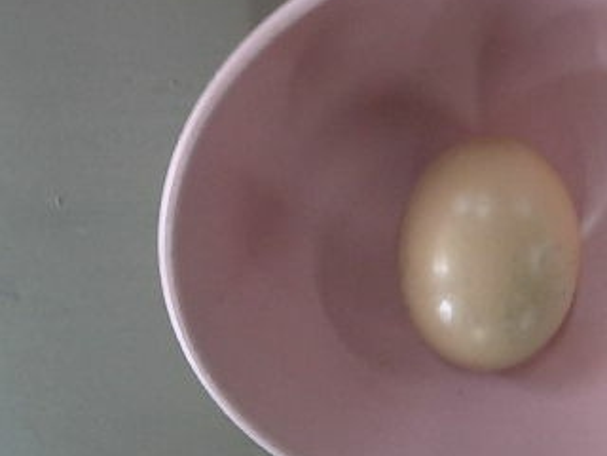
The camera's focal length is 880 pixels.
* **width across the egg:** 0.041 meters
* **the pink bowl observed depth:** 0.199 meters
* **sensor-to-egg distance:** 0.193 meters
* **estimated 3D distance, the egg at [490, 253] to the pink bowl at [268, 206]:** 0.051 meters
